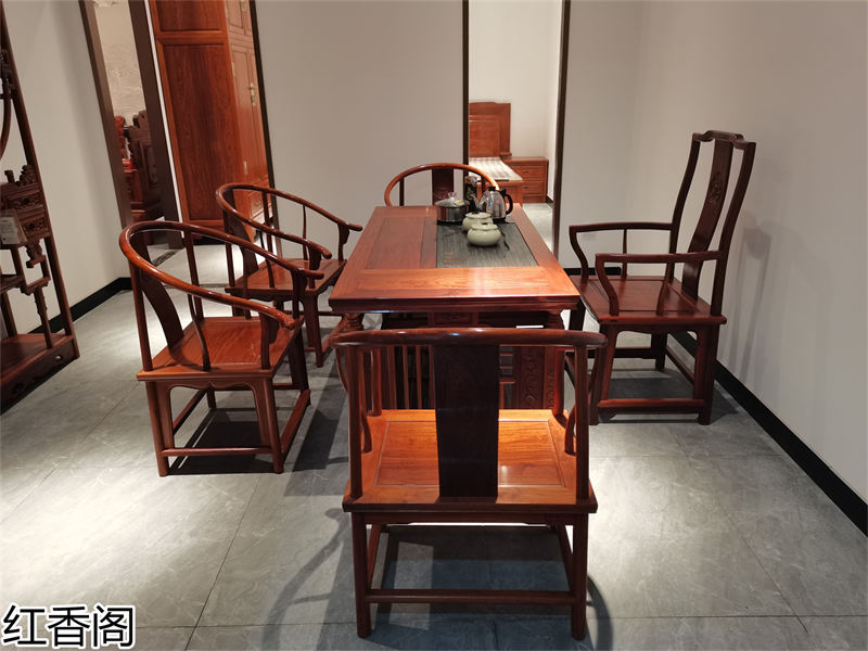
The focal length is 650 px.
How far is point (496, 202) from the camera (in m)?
2.917
